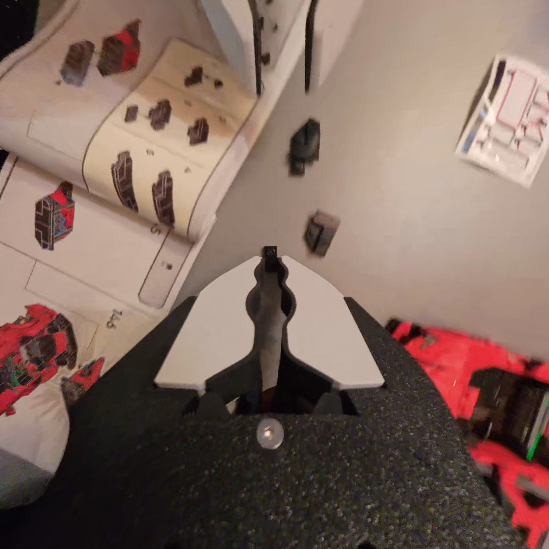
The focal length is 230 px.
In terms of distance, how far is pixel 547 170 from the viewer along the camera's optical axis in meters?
0.145

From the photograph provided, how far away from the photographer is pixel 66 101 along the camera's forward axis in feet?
0.394

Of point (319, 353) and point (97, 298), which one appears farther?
point (97, 298)

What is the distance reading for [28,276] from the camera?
0.143 metres

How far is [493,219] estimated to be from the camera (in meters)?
0.146

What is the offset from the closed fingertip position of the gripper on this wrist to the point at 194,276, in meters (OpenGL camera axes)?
(-0.049, -0.010, -0.002)

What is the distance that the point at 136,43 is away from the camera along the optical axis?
13.2 cm

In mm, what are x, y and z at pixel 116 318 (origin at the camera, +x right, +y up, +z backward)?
(-100, -28, -145)

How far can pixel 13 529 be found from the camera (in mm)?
141

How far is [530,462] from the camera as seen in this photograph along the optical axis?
130mm

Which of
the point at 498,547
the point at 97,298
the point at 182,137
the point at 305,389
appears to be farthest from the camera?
the point at 97,298

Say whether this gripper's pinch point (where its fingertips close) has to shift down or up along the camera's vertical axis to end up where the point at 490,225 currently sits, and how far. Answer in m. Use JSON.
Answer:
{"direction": "up", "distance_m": 0.023}

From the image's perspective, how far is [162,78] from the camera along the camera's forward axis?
13.1cm

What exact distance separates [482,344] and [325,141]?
145 mm

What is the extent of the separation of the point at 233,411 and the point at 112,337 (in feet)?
0.298

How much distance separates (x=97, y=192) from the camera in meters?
0.127

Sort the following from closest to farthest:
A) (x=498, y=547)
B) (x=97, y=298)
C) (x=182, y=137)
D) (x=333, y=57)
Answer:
(x=498, y=547)
(x=333, y=57)
(x=182, y=137)
(x=97, y=298)

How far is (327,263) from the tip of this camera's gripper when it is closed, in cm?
3.6

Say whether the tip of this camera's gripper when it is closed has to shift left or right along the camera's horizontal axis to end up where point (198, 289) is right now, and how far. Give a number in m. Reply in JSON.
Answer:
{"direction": "left", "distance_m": 0.047}

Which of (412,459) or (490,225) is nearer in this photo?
(412,459)

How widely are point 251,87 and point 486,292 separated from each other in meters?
0.181

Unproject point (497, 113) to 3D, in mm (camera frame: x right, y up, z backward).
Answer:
(137, 99, -141)

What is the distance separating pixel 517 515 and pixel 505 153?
21.8cm

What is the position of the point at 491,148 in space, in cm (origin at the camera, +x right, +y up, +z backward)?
(13.5, 7.8, -14.4)

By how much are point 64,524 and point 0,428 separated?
0.189 m

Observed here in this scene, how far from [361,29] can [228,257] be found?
16.1 cm
